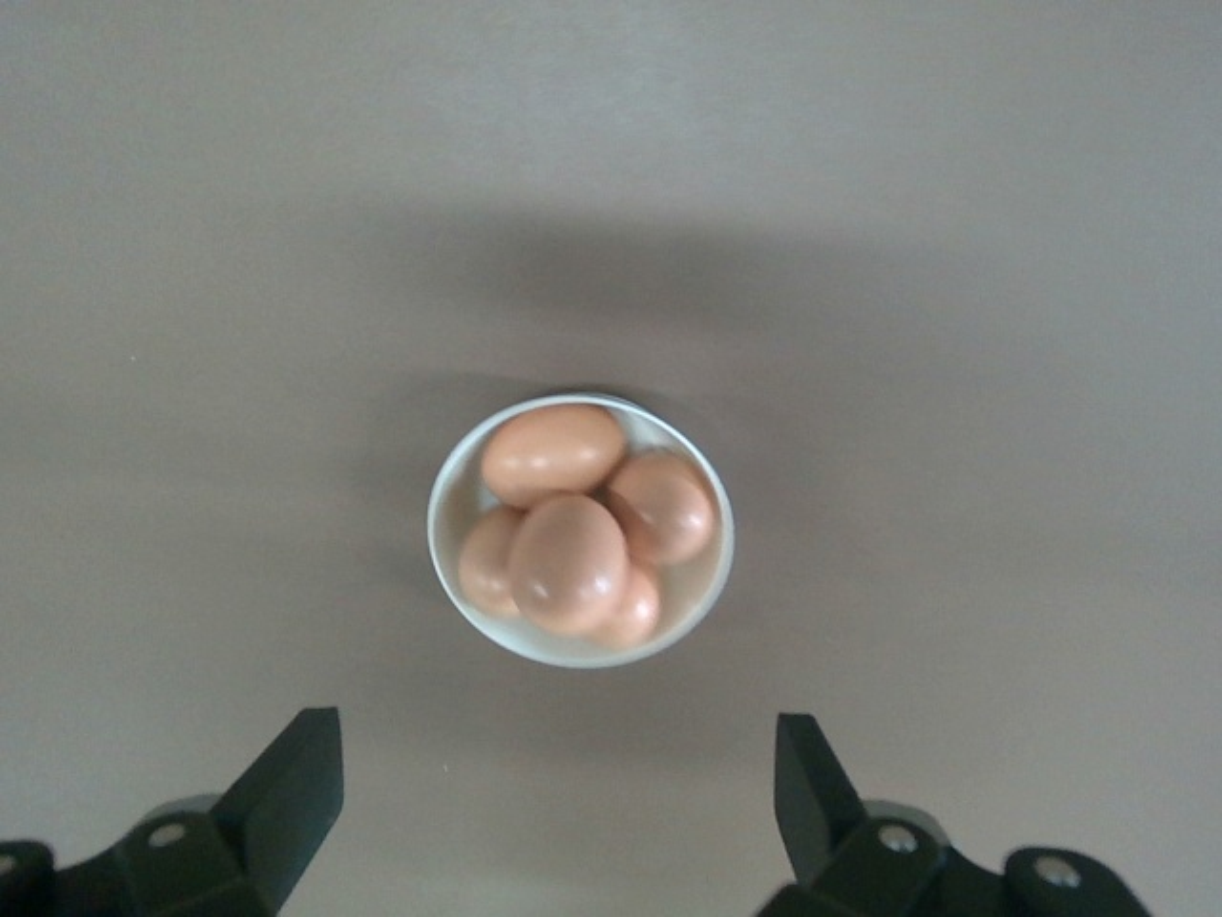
Can you work out the 3D position of the orange-brown egg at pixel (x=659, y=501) relative to the camera? Please use x right, y down, z forward and give the numbers in mm. (17, 15, 285)
